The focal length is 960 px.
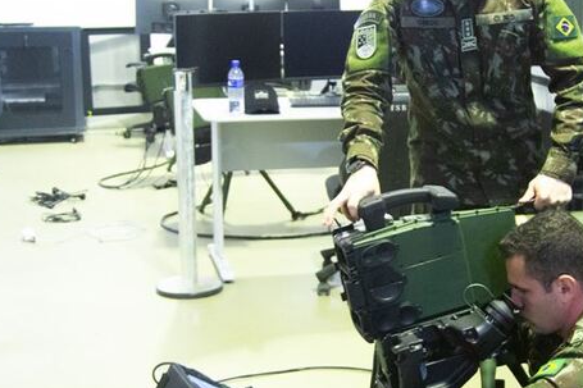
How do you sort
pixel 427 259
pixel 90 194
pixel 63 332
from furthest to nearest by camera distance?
pixel 90 194 → pixel 63 332 → pixel 427 259

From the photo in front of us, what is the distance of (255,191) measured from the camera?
6.01 metres

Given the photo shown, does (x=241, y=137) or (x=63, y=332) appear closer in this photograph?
(x=63, y=332)

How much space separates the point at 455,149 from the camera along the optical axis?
8.80 ft

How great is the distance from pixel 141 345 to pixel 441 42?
163 centimetres

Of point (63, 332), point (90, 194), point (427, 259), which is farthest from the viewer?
point (90, 194)

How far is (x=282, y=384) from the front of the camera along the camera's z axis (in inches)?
123

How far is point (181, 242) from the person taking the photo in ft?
13.2

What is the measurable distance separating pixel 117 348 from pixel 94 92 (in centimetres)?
485

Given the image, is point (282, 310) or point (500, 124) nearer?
point (500, 124)

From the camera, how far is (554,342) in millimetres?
2023

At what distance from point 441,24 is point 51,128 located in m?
5.40

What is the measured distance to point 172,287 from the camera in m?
4.05

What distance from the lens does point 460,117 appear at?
262cm

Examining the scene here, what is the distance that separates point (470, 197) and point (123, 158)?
4519mm

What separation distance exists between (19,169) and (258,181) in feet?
5.18

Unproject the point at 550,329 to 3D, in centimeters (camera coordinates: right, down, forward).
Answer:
(53, 28, 190)

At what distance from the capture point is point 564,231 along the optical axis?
1.82 meters

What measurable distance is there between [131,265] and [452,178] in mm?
2127

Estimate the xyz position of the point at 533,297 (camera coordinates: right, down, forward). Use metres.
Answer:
(0.48, 0.20, 1.85)

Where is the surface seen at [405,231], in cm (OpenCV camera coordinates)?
(22, 7, 180)

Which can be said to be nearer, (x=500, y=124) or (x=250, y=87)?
(x=500, y=124)

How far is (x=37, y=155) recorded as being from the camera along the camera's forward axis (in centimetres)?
703
